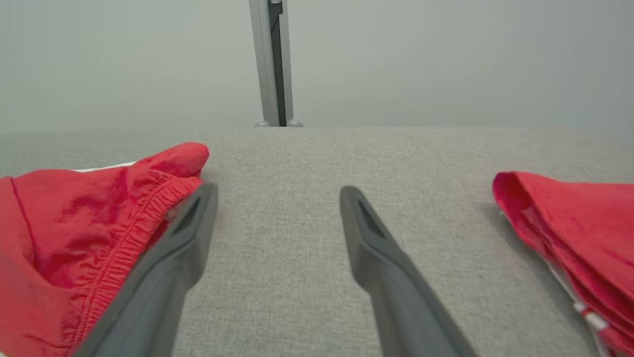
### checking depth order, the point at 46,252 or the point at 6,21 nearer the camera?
The point at 46,252

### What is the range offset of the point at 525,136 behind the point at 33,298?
241 millimeters

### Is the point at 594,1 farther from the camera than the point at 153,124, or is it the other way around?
The point at 153,124

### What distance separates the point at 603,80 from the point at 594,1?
157 millimeters

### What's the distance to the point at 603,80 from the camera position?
646 millimeters

